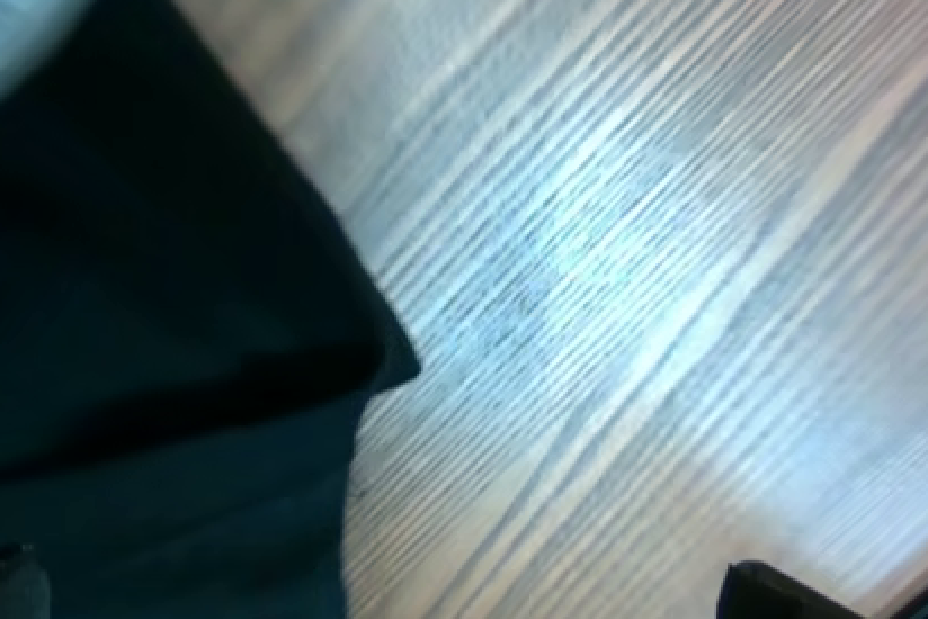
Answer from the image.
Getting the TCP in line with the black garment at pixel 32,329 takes 7.4 cm left and 0.4 cm up.
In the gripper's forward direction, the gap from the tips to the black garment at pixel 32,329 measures 6.7 cm.
